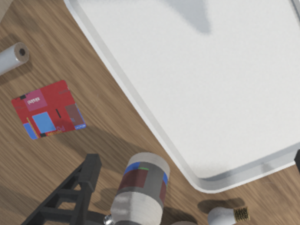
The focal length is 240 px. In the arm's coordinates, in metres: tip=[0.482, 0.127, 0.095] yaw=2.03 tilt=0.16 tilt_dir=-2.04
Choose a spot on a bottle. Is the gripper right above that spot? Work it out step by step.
Bottle: pixel (139, 201)
Where the gripper would land: (203, 91)
Error right in the picture ≈ -0.048 m
Error up in the picture ≈ -0.071 m
Picture right, in the arm's axes = (cos(yaw), sin(yaw)) = (cos(2.03), sin(2.03)) = (-0.443, 0.896)
Picture up, in the arm's axes = (-sin(yaw), cos(yaw)) = (-0.896, -0.443)
Move = error right · picture right + error up · picture up = -0.048 · (-0.443, 0.896) + (-0.071) · (-0.896, -0.443) = (0.085, -0.012) m
New position = tip + move = (0.482, 0.127) + (0.085, -0.012) = (0.567, 0.115) m
Distance to move = √(0.085² + (-0.012)²) = 0.086 m
Lined up (within 0.02 m)? 0.086 ≥ 0.02, so no
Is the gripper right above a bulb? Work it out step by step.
Bulb: pixel (226, 217)
Where the gripper would land: (203, 91)
Error right in the picture ≈ 0.032 m
Error up in the picture ≈ -0.143 m
Picture right, in the arm's axes = (cos(yaw), sin(yaw)) = (cos(2.03), sin(2.03)) = (-0.443, 0.896)
Picture up, in the arm's axes = (-sin(yaw), cos(yaw)) = (-0.896, -0.443)
Move = error right · picture right + error up · picture up = 0.032 · (-0.443, 0.896) + (-0.143) · (-0.896, -0.443) = (0.114, 0.092) m
New position = tip + move = (0.482, 0.127) + (0.114, 0.092) = (0.596, 0.219) m
Distance to move = √(0.114² + 0.092²) = 0.146 m
Lined up (within 0.02 m)? 0.146 ≥ 0.02, so no
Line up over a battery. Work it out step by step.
Battery: pixel (3, 62)
Where the gripper would land: (203, 91)
Error right in the picture ≈ -0.184 m
Error up in the picture ≈ 0.038 m
Picture right, in the arm's axes = (cos(yaw), sin(yaw)) = (cos(2.03), sin(2.03)) = (-0.443, 0.896)
Picture up, in the arm's axes = (-sin(yaw), cos(yaw)) = (-0.896, -0.443)
Move = error right · picture right + error up · picture up = -0.184 · (-0.443, 0.896) + 0.038 · (-0.896, -0.443) = (0.047, -0.182) m
New position = tip + move = (0.482, 0.127) + (0.047, -0.182) = (0.529, -0.055) m
Distance to move = √(0.047² + (-0.182)²) = 0.188 m
Lined up to begin with (within 0.02 m)? 0.188 ≥ 0.02, so no
